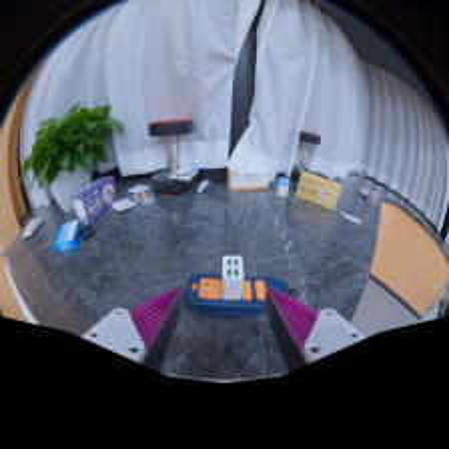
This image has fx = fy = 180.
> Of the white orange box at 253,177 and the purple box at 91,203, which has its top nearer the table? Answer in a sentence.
The white orange box is less tall.
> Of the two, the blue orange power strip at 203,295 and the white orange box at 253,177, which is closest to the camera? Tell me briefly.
The blue orange power strip.
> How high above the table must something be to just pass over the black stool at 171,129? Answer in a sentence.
It reaches 25.0 cm.
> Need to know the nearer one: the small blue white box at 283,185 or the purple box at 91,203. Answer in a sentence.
The purple box is the nearer one.
